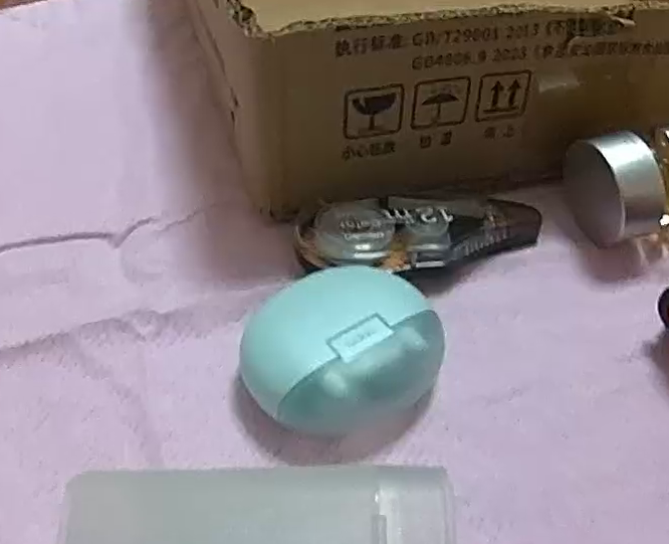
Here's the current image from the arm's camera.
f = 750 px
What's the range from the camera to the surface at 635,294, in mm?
248 millimeters

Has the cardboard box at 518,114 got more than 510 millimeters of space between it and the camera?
no

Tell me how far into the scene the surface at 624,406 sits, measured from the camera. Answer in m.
0.214 meters

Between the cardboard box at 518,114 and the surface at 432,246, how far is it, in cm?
6.2 centimeters

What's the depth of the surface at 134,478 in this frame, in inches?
5.4 inches

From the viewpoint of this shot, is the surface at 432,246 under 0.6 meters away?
yes

